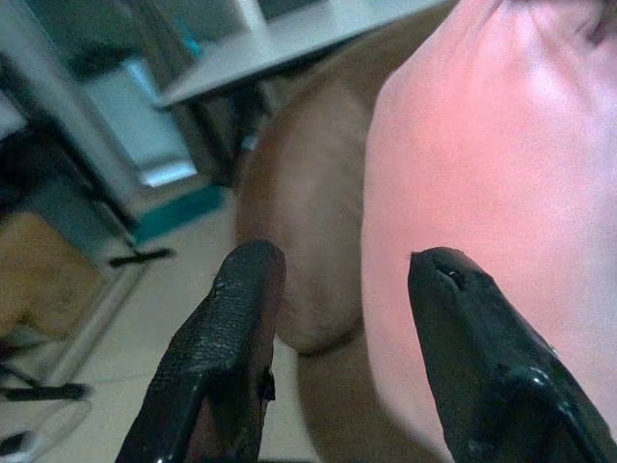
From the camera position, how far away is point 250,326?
6.7 centimetres

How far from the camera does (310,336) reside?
59.1 centimetres

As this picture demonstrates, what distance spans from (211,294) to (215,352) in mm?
15

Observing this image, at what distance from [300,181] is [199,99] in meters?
0.418

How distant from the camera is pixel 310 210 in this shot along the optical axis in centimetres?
58.9

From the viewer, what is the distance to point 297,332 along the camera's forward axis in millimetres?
585

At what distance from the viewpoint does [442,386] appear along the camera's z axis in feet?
0.256

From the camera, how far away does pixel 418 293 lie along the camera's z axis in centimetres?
9.3

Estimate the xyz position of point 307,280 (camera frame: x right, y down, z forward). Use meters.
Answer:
(-0.010, 0.072, 0.567)

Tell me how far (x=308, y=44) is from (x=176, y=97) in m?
0.312

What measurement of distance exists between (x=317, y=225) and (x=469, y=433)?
1.720 ft

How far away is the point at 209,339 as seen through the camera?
63 millimetres

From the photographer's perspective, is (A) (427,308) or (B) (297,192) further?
(B) (297,192)

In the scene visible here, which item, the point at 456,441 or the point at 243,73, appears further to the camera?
the point at 243,73

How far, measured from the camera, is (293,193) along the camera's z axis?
0.584 meters

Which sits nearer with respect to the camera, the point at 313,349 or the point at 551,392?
the point at 551,392

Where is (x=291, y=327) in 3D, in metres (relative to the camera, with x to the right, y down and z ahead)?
(-0.033, 0.144, 0.581)

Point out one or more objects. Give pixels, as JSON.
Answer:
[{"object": "pink pillow", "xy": [501, 184]}]
